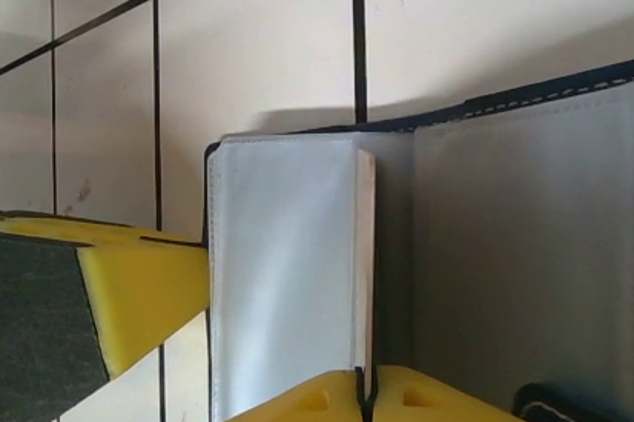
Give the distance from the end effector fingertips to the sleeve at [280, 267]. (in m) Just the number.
0.055

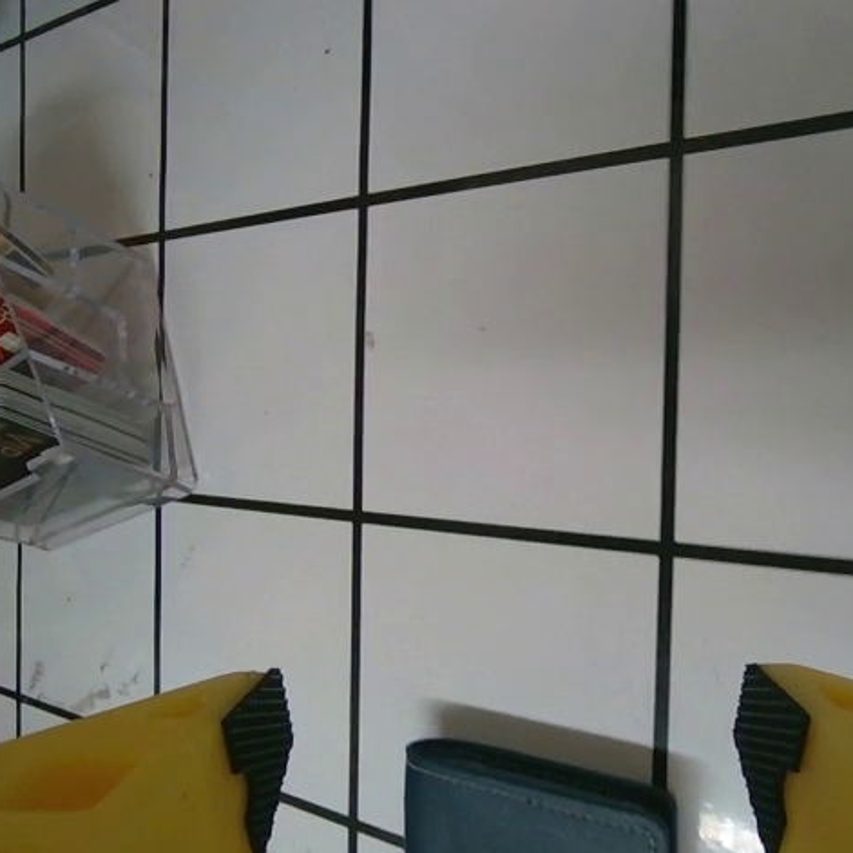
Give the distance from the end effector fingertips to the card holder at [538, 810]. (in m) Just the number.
0.107

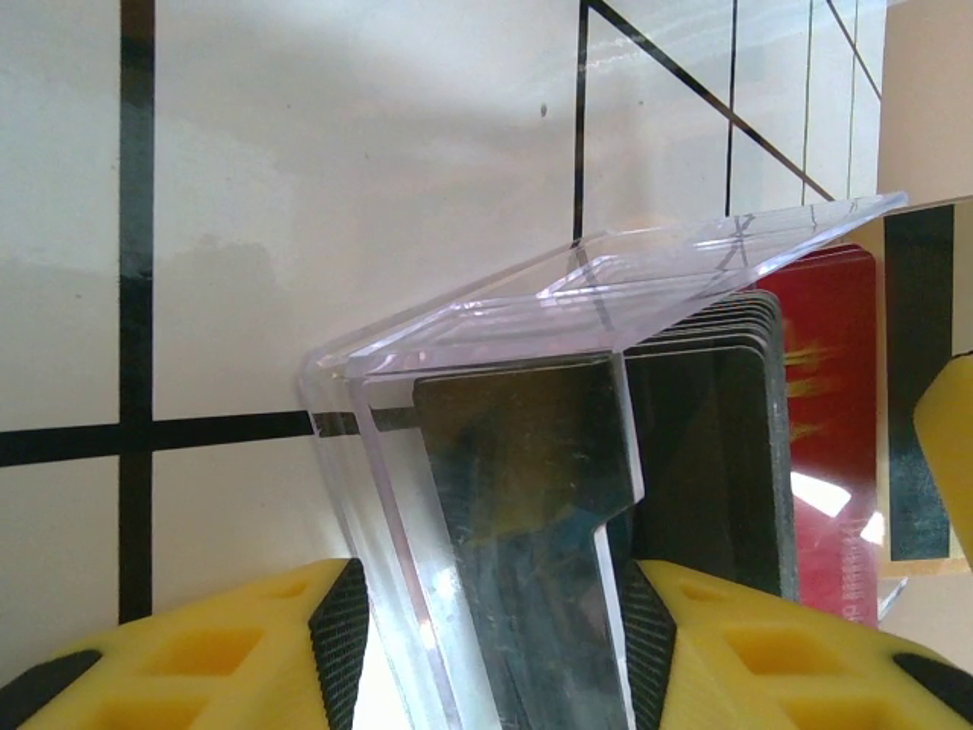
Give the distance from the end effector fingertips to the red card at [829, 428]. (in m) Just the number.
0.069

